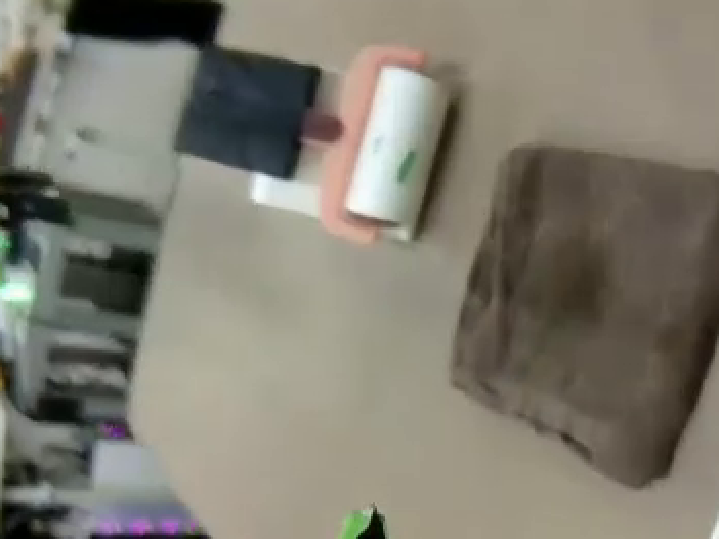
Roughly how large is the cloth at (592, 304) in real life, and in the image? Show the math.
Physical size ≈ 15.2 cm
Endpoints: (552, 436), (636, 161)
Apparent size = √((636 − 552)² + (436 − 161)²) = 288 px
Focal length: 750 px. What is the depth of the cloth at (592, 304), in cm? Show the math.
Distance = focal length × physical size ÷ apparent size = 750 × 15.2 ÷ 288 = 39.6 cm
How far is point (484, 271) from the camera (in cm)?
44.6
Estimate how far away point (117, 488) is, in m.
2.07
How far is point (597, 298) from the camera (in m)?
0.39
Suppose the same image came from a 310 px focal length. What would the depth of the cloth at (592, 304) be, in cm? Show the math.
Distance = focal length × physical size ÷ apparent size = 310 × 15.2 ÷ 288 = 16.4 cm
